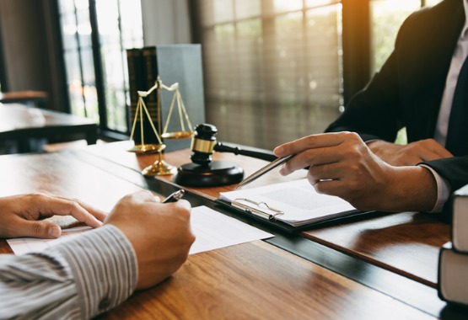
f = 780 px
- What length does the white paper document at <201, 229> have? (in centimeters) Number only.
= 32.4
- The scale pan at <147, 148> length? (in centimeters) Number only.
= 6.4
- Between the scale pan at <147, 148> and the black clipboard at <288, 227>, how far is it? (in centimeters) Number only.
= 41.7
